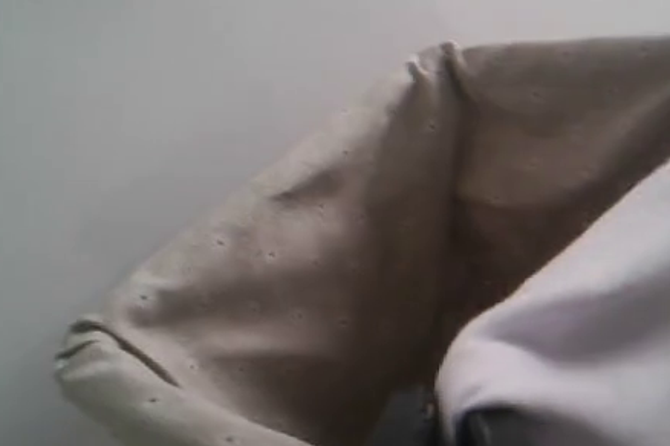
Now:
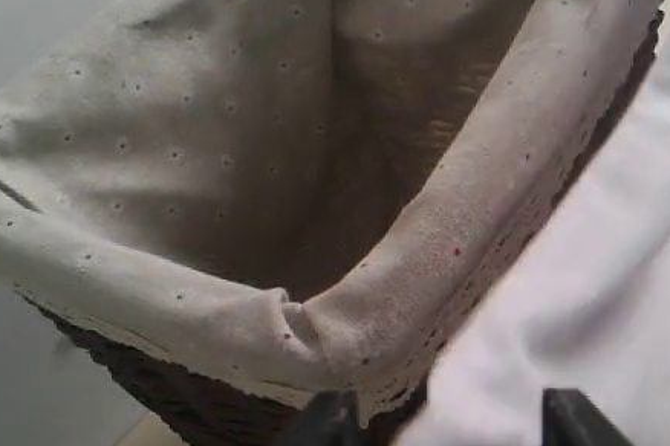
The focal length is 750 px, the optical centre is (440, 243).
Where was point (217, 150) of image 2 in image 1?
[337, 311]
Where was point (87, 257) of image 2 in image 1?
[229, 439]
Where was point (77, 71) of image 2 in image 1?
[219, 241]
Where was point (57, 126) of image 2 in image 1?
[196, 292]
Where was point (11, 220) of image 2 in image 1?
[154, 397]
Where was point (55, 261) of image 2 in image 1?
[196, 442]
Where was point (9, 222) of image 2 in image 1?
[153, 398]
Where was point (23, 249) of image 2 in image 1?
[164, 427]
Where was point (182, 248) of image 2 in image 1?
[298, 410]
